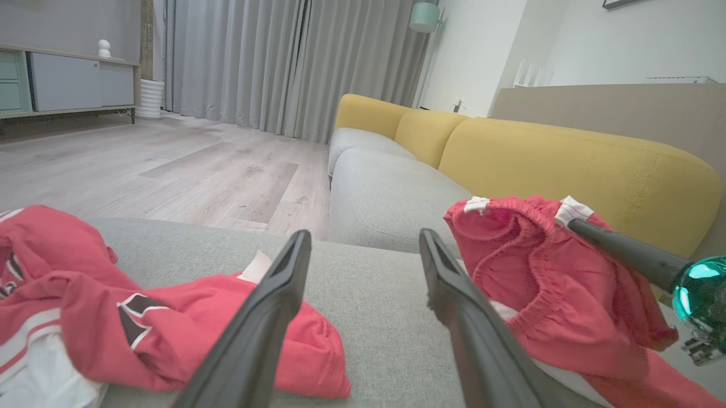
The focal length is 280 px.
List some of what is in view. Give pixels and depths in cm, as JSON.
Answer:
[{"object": "garment", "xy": [544, 295], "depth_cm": 22.1}, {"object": "yellow backrest", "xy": [567, 158], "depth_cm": 80.8}]

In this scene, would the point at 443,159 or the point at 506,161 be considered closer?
the point at 506,161

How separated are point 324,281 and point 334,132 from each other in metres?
2.39

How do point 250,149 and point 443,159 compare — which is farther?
point 250,149

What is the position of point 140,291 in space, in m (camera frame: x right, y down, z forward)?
(-0.175, 0.059, 0.213)

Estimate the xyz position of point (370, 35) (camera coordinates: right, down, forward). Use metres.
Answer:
(0.088, -2.118, 3.202)

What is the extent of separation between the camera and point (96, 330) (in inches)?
6.18

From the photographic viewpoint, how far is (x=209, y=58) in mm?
3092

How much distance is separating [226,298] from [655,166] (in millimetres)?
896

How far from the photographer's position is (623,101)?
0.97 meters

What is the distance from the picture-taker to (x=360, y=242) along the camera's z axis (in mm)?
629

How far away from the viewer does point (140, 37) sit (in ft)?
7.86

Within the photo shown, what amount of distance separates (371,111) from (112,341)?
9.063 feet

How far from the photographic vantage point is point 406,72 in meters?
3.39

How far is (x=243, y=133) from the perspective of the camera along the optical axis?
119.76 inches

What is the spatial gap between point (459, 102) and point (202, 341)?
8.027 ft

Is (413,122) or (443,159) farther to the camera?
(413,122)

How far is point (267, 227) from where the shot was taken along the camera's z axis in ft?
3.91
